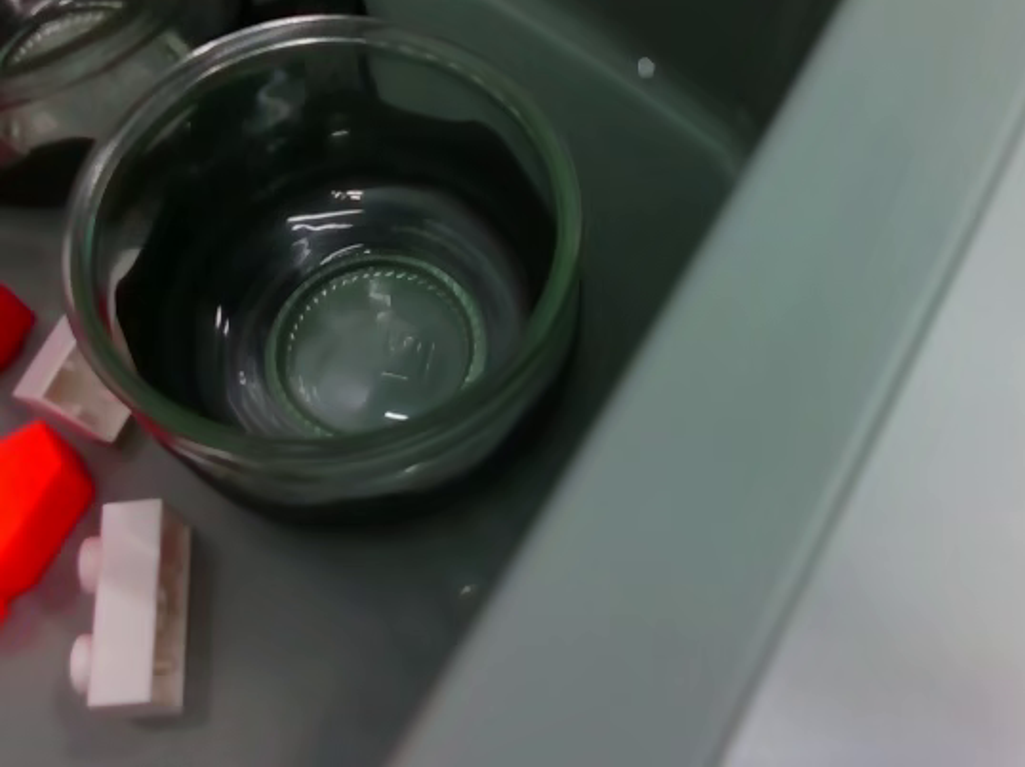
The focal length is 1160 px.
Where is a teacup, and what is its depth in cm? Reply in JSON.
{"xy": [326, 261], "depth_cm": 21.3}
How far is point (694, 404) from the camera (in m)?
0.050
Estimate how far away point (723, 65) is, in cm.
22.5
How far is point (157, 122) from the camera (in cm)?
17.9
